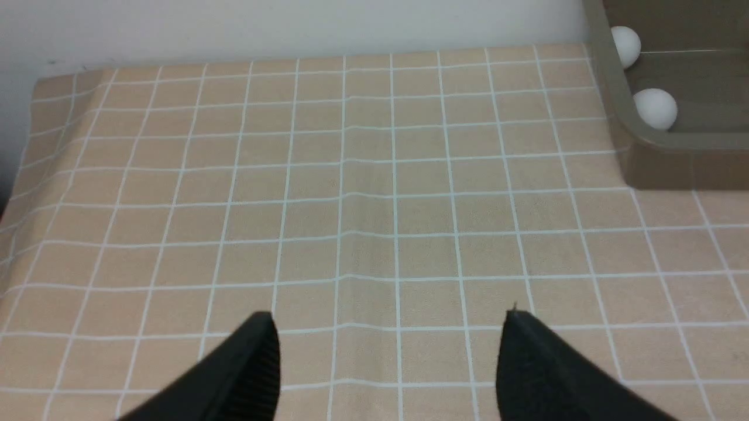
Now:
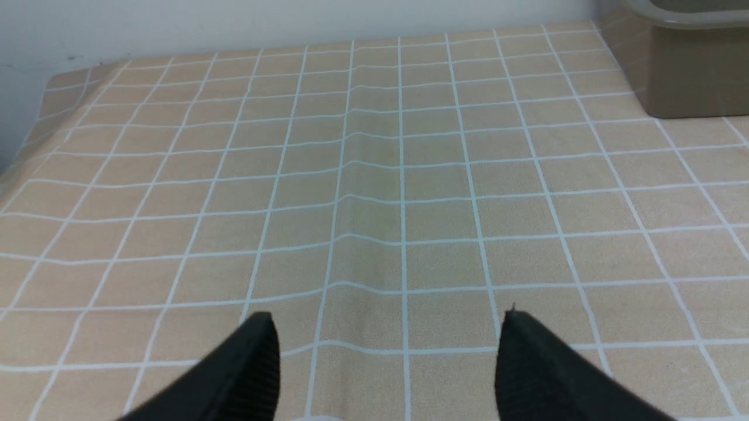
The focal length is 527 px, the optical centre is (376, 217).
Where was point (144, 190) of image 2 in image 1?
[156, 254]
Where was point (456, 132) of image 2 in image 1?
[447, 194]
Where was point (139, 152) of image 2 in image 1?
[144, 203]
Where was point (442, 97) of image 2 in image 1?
[433, 145]
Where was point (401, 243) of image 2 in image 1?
[396, 329]
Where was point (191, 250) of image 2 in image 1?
[208, 329]
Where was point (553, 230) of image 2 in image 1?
hidden
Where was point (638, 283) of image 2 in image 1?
hidden
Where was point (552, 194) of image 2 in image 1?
[530, 277]
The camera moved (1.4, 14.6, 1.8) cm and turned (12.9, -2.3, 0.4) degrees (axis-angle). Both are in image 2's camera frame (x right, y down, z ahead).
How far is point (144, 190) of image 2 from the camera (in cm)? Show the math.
Same point in image 1: (156, 254)
Lens distortion: small
Corrected for the turn = (156, 254) rotated by (-12.9, 2.3, -0.4) degrees = (172, 377)
Parallax in y = 377 - 190 = 187 px
Pixels from centre = 377 - 217 = 160 px
Depth = (focal length * move down - pixels from centre * move ahead) / parallax = (527 * 14.6 - 160 * 1.8) / 187 = (7694.2 - 288) / 187 = 7406.2 / 187 = 39.6 cm
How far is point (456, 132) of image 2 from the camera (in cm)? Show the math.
Same point in image 1: (447, 194)
Lens distortion: small
Corrected for the turn = (447, 194) rotated by (-12.9, 2.3, -0.4) degrees = (470, 313)
Parallax in y = 313 - 132 = 181 px
Pixels from centre = 313 - 217 = 96 px
Depth = (focal length * move down - pixels from centre * move ahead) / parallax = (527 * 14.6 - 96 * 1.8) / 181 = (7694.2 - 172.8) / 181 = 7521.4 / 181 = 41.6 cm
